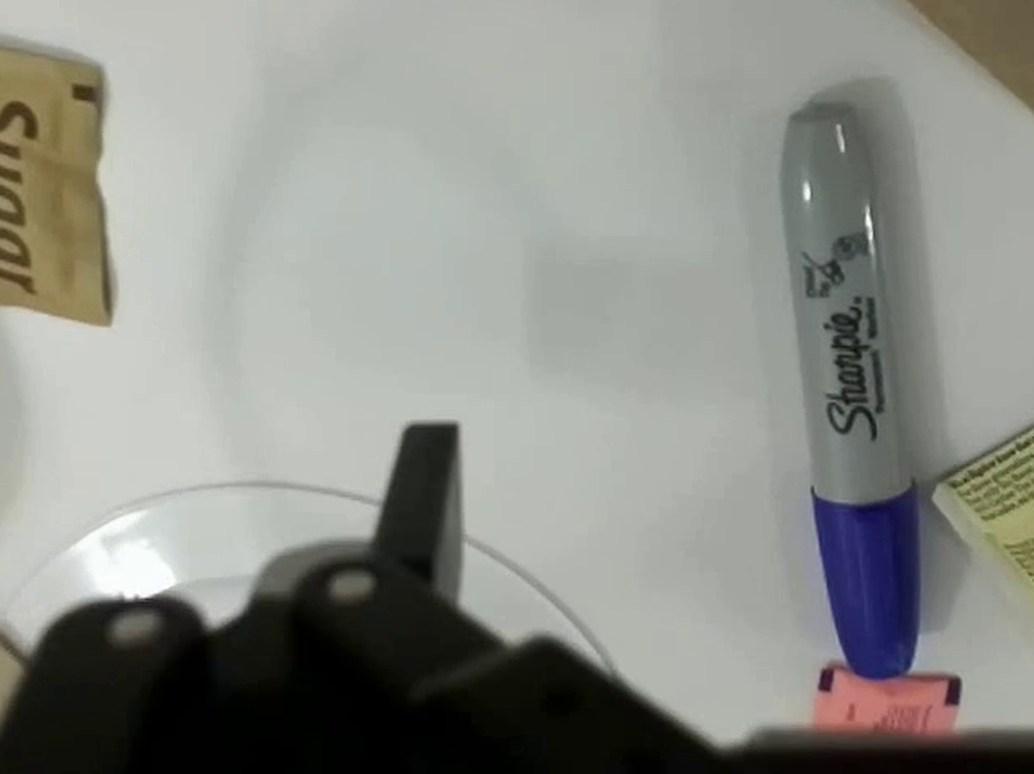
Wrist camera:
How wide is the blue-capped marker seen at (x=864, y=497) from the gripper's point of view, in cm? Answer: It measures about 1.9 cm.
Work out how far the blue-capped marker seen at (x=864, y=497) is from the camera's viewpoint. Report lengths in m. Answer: The camera is 0.266 m from the blue-capped marker seen at (x=864, y=497).
